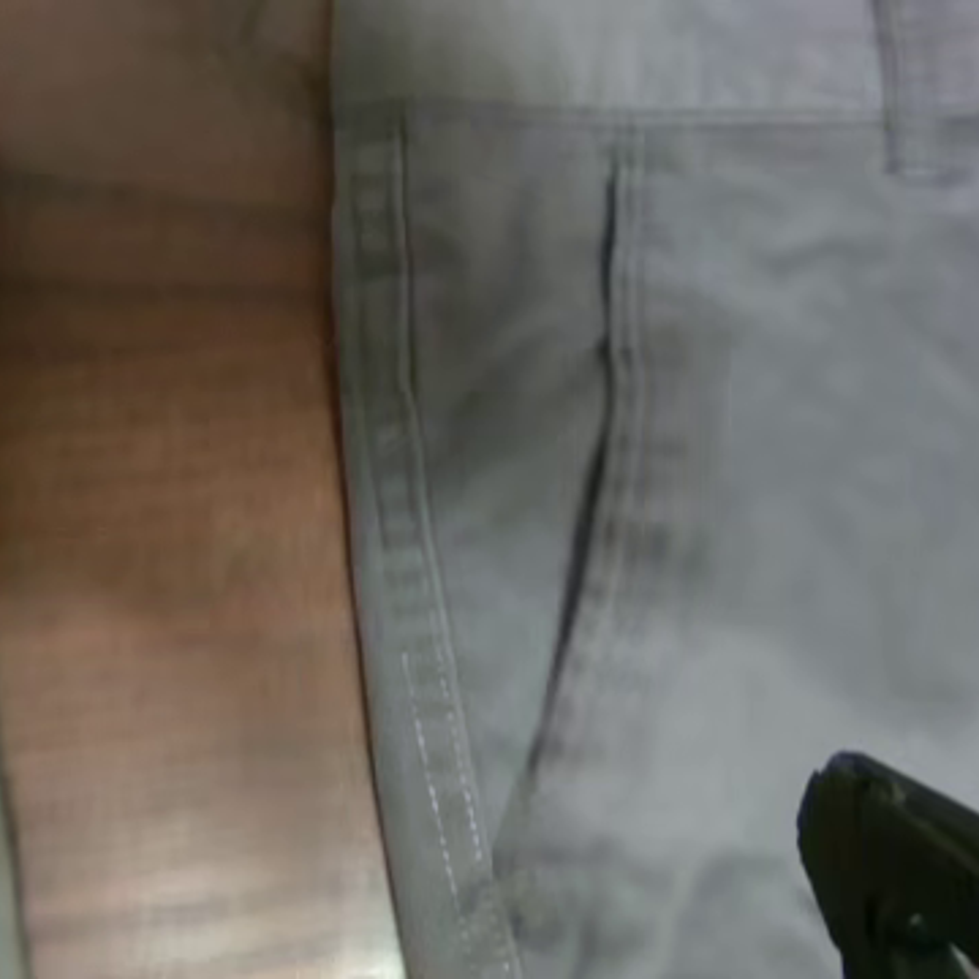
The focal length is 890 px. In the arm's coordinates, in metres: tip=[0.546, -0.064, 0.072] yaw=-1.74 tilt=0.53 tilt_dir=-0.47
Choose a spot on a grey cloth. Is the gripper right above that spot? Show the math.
Grey cloth: at (798, 256)
Spot straight below the gripper: (317, 680)
Error right in the picture ≈ 0.102 m
Error up in the picture ≈ 0.088 m
Picture right, in the arm's axes = (cos(yaw), sin(yaw)) = (cos(-1.74), sin(-1.74)) = (-0.168, -0.986)
Picture up, in the arm's axes = (-sin(yaw), cos(yaw)) = (0.986, -0.168)
Move = error right * picture right + error up * picture up = 0.102 * (-0.168, -0.986) + 0.088 * (0.986, -0.168) = (0.070, -0.115) m
Target = tip + move = (0.546, -0.064) + (0.070, -0.115) = (0.616, -0.179) m
Length of the move = sqrt(0.070^2 + (-0.115)^2) = 0.135 m
Lined up (within 0.02 m)? 0.135 >= 0.02, so no
